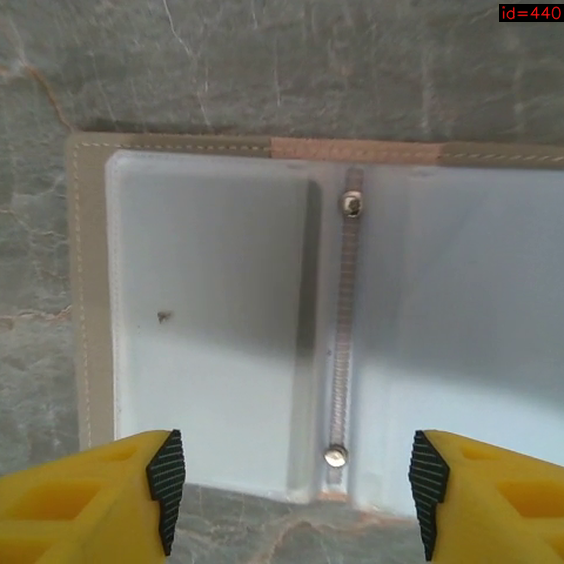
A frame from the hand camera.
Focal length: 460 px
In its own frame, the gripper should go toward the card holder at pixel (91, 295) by six centimetres to the left and one centimetre up.
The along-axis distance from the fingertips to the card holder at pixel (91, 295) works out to six centimetres.
